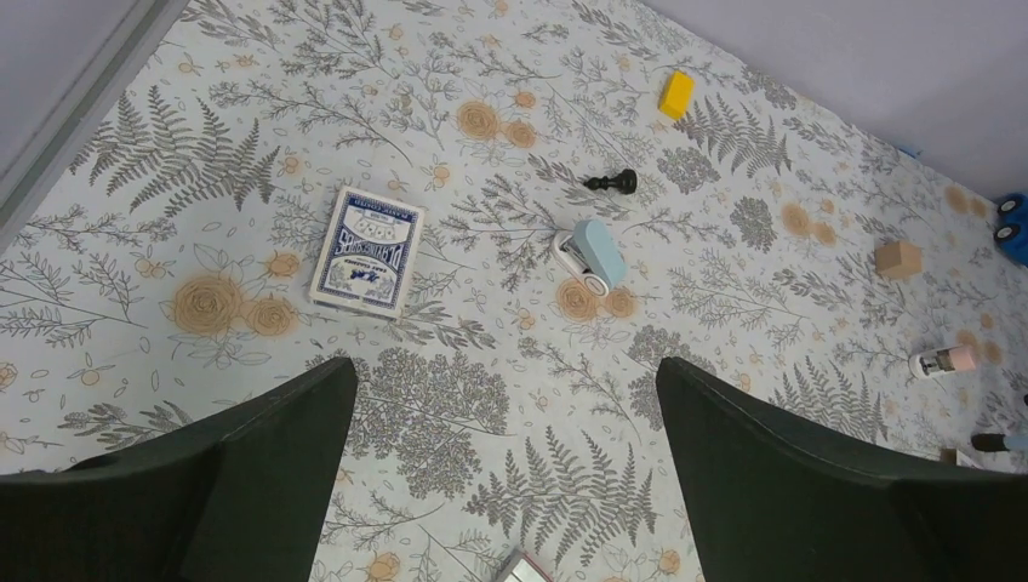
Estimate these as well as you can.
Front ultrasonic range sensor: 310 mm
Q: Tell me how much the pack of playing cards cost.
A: I can't tell what it cost from the photo.
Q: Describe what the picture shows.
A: A gripper's two dark fingers reach over a white surface with a botanical print, where a blue and white pack of playing cards, a black chess piece, a yellow block and other small items are scattered.
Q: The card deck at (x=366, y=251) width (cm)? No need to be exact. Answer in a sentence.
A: Side to side, the width of the card deck at (x=366, y=251) is about 6 cm.
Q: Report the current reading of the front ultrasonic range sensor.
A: The front ultrasonic range sensor reads 310 mm.
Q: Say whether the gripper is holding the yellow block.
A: No, the yellow block is lying on the patterned surface.
